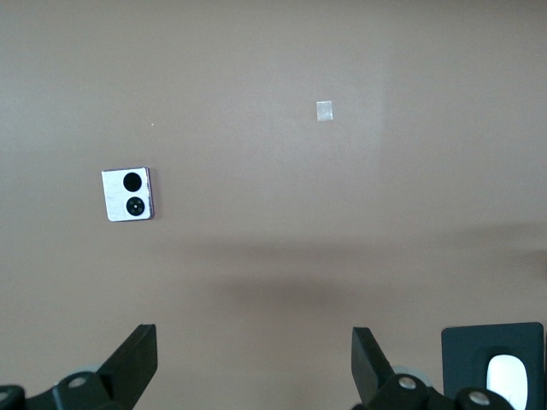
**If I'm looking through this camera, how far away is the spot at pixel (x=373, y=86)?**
Approximately 51.1 cm

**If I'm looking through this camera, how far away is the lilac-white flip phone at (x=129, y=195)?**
Approximately 54.1 cm

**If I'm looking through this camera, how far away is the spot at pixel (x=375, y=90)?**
Approximately 51.1 cm

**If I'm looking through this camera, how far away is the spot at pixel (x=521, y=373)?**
Approximately 53.5 cm

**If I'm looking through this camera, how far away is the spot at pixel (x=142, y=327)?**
Approximately 14.7 cm

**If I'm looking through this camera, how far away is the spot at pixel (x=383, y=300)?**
Approximately 54.9 cm

